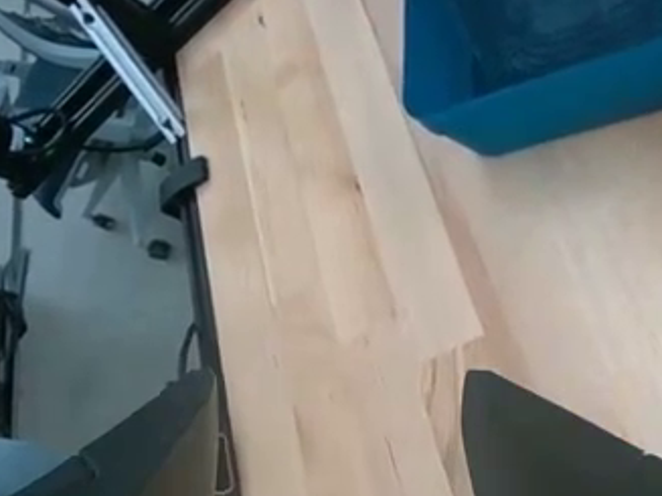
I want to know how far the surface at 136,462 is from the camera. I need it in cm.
6.8

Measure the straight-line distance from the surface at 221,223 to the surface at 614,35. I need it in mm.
315

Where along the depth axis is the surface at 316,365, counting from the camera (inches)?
16.9

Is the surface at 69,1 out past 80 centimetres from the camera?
no

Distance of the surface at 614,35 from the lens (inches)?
13.3

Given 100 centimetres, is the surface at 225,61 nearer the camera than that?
yes

